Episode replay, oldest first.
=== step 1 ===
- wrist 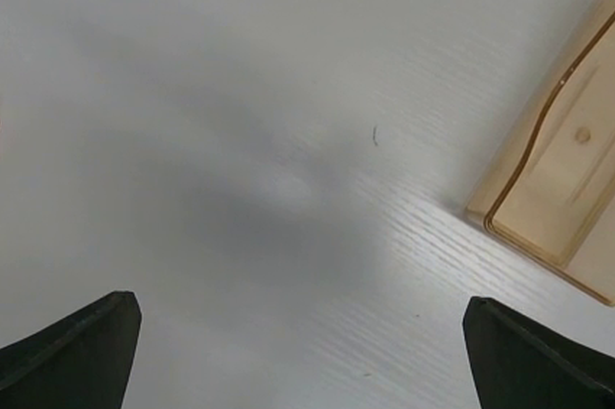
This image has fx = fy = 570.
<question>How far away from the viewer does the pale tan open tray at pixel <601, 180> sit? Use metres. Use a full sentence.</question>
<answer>Along the camera's viewing axis, the pale tan open tray at pixel <601, 180> is 0.33 m out.</answer>
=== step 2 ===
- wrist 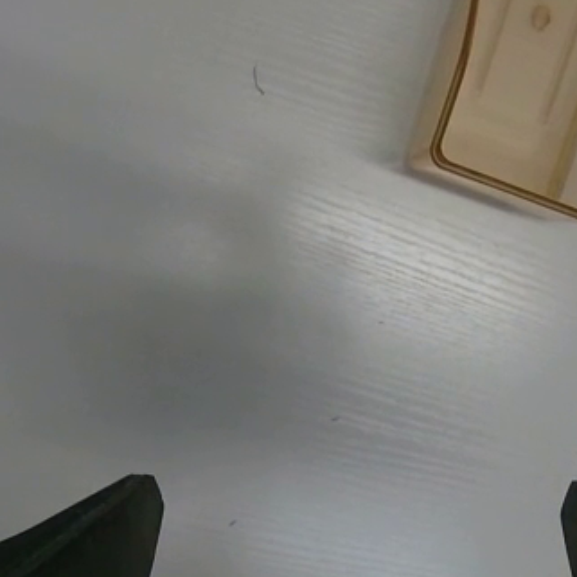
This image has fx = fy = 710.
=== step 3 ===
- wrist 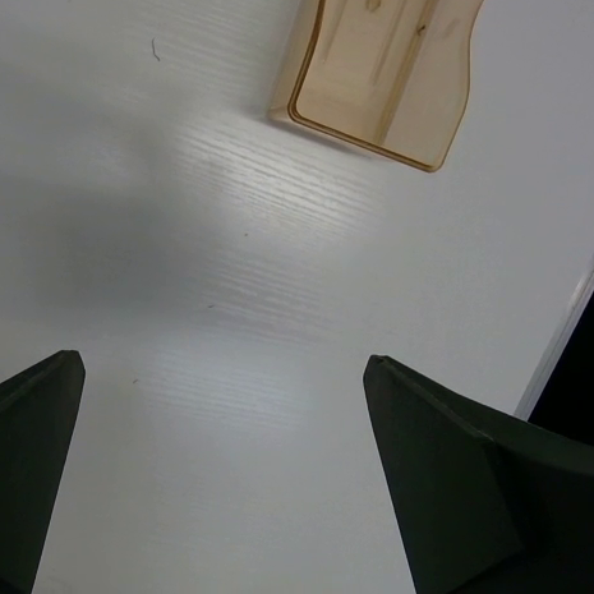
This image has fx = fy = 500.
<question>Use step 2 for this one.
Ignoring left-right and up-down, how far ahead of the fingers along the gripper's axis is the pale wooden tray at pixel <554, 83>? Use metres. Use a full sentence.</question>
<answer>The approach-axis offset between the TCP and the pale wooden tray at pixel <554, 83> is 0.22 m.</answer>
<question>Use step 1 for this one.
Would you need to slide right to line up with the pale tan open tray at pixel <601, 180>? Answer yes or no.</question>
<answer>Yes</answer>
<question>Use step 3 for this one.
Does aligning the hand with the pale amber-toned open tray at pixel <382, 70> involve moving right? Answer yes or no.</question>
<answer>Yes</answer>
